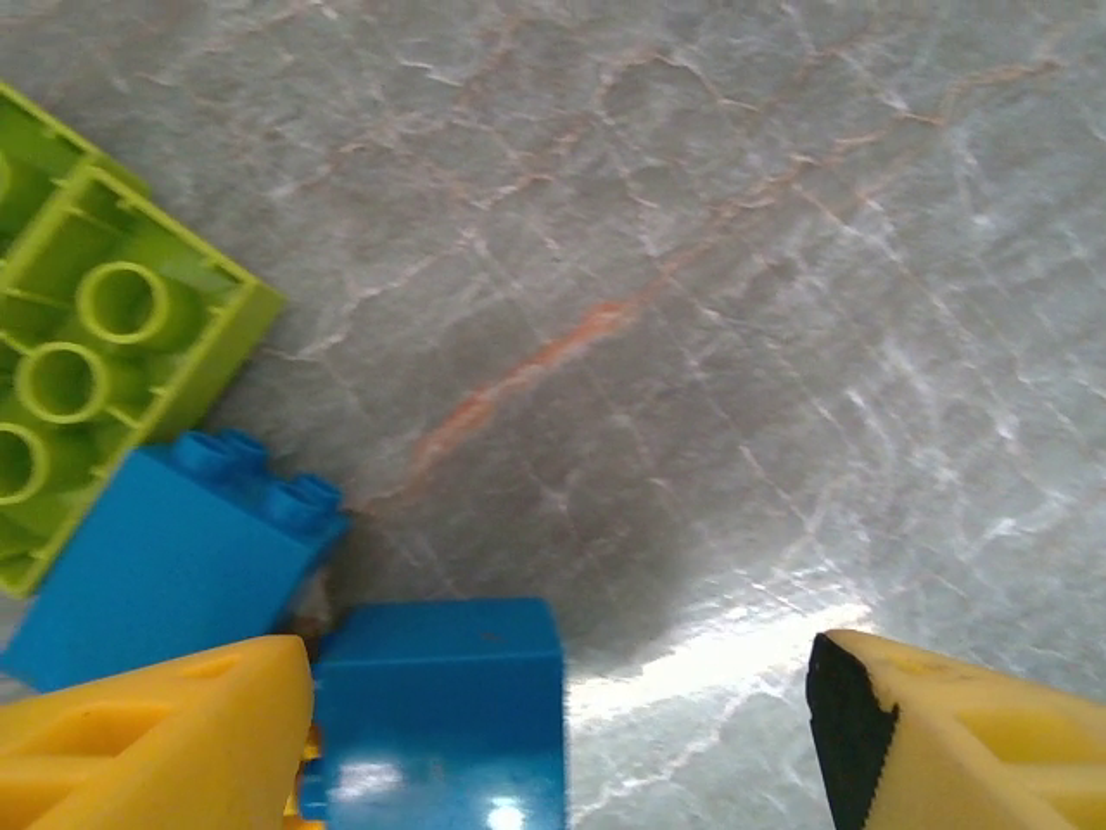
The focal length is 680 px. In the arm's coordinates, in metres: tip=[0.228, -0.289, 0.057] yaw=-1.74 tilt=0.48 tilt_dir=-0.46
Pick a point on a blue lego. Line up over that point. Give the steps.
Blue lego: at (441, 711)
Spot straight below the gripper: (536, 626)
Error right in the picture ≈ -0.015 m
Error up in the picture ≈ -0.012 m
Picture right, in the arm's axes = (cos(yaw), sin(yaw)) = (cos(-1.74), sin(-1.74)) = (-0.168, -0.986)
Picture up, in the arm's axes = (-sin(yaw), cos(yaw)) = (0.986, -0.168)
Move = error right × picture right + error up × picture up = -0.015 × (-0.168, -0.986) + (-0.012) × (0.986, -0.168) = (-0.009, 0.017) m
New position = tip + move = (0.228, -0.289) + (-0.009, 0.017) = (0.219, -0.272) m
Distance to move = √((-0.009)² + 0.017²) = 0.019 m
Lined up before moving (within 0.02 m)? 0.019 < 0.02, so yes
